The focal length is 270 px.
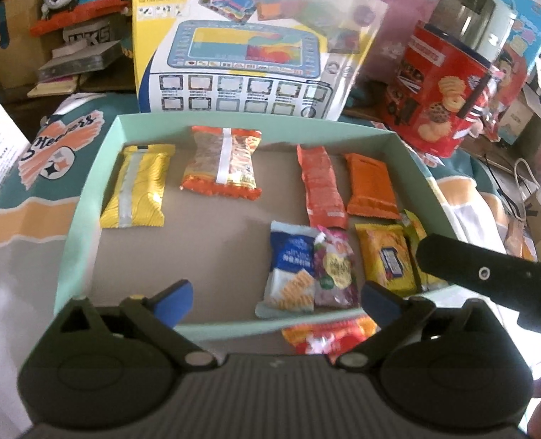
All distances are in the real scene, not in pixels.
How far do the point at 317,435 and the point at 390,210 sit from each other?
0.291 meters

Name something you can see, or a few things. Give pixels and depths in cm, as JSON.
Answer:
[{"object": "mint-green box", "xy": [95, 190], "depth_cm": 21.5}, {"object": "blue cracker packet", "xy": [291, 271], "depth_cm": 22.7}, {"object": "toy tablet carton", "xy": [245, 62], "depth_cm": 29.2}, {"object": "red-yellow packet", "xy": [330, 337], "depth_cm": 17.7}, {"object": "pink packet", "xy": [335, 271], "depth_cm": 23.4}, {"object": "red biscuit tin", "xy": [440, 94], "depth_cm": 32.6}]

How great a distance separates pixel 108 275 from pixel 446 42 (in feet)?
1.740

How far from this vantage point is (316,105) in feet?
1.187

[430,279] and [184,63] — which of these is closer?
[430,279]

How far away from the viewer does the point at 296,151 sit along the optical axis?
34.0cm

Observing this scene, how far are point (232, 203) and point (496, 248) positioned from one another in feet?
1.426

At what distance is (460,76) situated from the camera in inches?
11.22

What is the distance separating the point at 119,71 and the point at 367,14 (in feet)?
1.449

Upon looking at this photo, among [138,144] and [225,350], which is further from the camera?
[138,144]

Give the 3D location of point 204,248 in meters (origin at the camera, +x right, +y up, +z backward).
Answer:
(-0.062, -0.027, -0.241)

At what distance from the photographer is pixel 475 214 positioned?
35.0cm

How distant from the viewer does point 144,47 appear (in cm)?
24.9

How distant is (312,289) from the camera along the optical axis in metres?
0.221

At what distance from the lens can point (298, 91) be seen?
0.340m

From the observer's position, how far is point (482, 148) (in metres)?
0.530

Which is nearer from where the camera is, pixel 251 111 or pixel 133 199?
pixel 133 199

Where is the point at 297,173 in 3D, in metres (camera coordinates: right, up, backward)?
(0.033, 0.057, -0.320)
